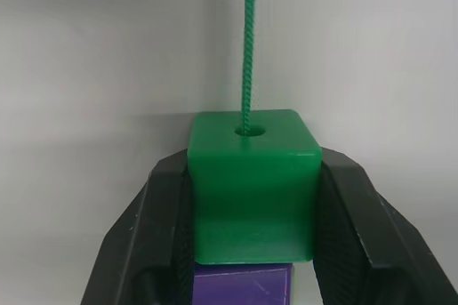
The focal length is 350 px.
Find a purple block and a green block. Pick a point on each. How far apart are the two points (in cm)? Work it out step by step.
Purple block: pixel (240, 300), depth ≈ 9.5 cm
Green block: pixel (254, 182), depth ≈ 7.6 cm
Offset in the image plane ≈ 3.5 cm
Depth offset = 9.5 - 7.6 = 1.9 cm
Straight-line distance = sqrt(offset in the image plane^2 + depth offset^2) = sqrt(3.5^2 + 1.9^2) = 4.0 cm
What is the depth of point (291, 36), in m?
0.094
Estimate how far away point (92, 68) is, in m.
0.098
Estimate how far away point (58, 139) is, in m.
0.105
